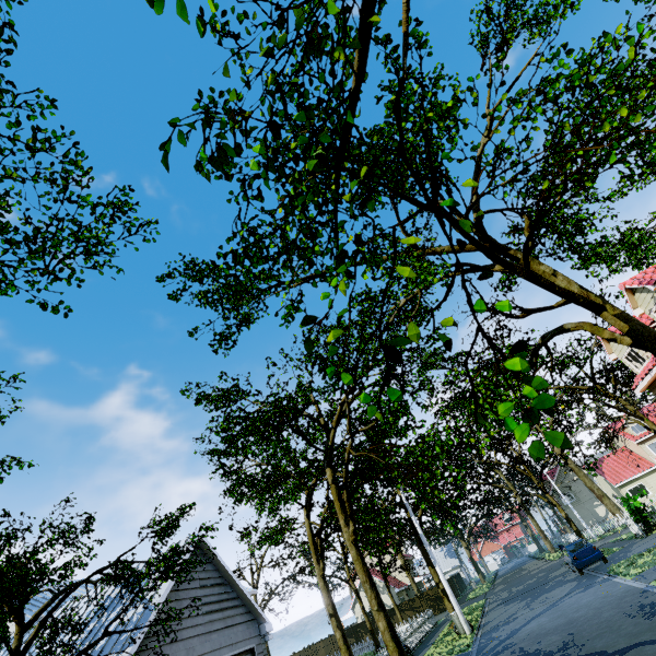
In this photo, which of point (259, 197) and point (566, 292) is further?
point (566, 292)

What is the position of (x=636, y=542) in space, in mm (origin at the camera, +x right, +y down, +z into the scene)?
(18835, 13135, 21574)

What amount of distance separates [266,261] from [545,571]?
125 ft

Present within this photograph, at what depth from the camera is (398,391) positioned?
214cm

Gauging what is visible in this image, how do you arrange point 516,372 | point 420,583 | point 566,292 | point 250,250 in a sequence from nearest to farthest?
1. point 516,372
2. point 250,250
3. point 566,292
4. point 420,583

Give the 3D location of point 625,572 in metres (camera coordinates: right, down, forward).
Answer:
(13.11, 10.78, 15.53)

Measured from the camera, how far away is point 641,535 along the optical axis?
22584 mm

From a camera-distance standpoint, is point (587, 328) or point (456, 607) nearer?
point (587, 328)

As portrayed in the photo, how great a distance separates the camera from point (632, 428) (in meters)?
44.6

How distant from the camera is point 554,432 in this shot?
174 cm

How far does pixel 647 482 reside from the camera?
42.1 metres

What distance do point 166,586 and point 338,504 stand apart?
22.4 ft

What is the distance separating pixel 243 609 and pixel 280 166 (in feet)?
51.3

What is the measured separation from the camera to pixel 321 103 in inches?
242

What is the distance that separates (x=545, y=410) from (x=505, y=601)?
100 ft

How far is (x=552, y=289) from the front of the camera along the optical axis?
921 centimetres

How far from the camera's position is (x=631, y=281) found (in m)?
16.5

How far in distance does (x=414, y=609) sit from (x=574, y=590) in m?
28.0

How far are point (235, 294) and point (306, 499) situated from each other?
19.9 m

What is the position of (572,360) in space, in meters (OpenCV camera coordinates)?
(18.16, 2.42, 26.45)

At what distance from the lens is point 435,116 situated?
5283 mm

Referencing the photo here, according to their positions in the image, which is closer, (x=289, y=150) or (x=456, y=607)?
(x=289, y=150)

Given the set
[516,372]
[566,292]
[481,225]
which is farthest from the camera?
[481,225]
